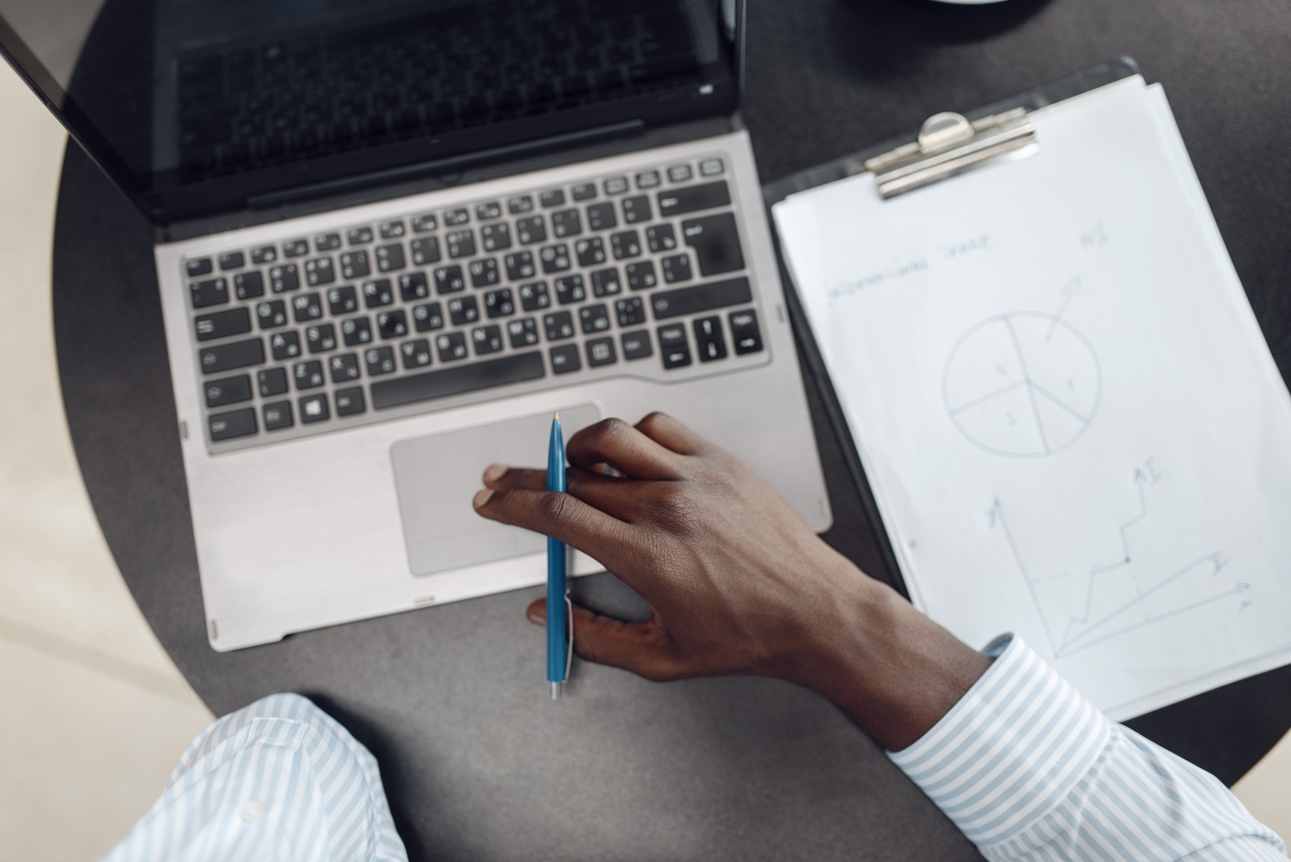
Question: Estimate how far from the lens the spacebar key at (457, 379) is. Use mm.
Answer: Maybe 462 mm.

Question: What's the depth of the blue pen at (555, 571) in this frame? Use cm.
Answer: That's 44.3 cm.

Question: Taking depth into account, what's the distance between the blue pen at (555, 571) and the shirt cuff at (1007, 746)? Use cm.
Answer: Just about 22.5 cm.

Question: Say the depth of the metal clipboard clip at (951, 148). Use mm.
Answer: The depth is 465 mm.

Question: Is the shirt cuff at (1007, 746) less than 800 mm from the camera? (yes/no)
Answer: Yes.

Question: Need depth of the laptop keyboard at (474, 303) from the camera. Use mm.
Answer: That's 465 mm.

